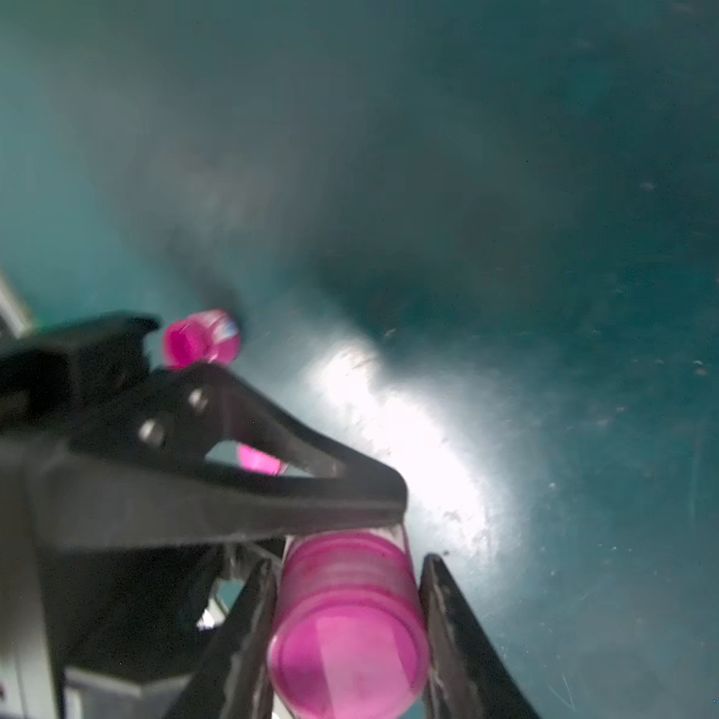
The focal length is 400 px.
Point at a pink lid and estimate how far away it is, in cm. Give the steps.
Position in the image: (346, 642)
Endpoints: (274, 634), (424, 619)
Span in pixels = sqrt((424 - 274)^2 + (634 - 619)^2) = 151 px
True span ≈ 2.9 cm
Depth = focal length * true span / span in pixels = 400 * 2.9 / 151 = 7.7 cm
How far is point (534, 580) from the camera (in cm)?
19.9
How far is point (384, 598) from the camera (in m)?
0.077
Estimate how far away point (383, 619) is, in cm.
7.7
